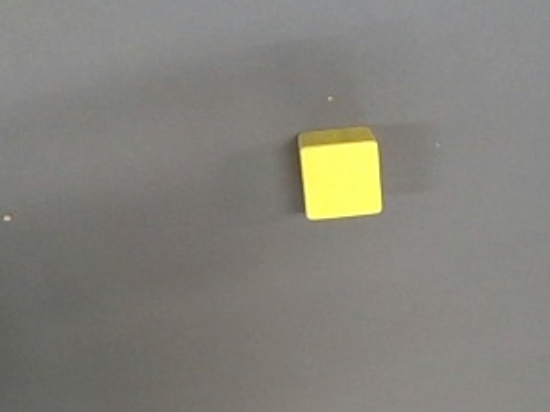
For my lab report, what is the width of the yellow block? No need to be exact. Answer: 52 mm.
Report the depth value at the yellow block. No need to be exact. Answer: 467 mm.
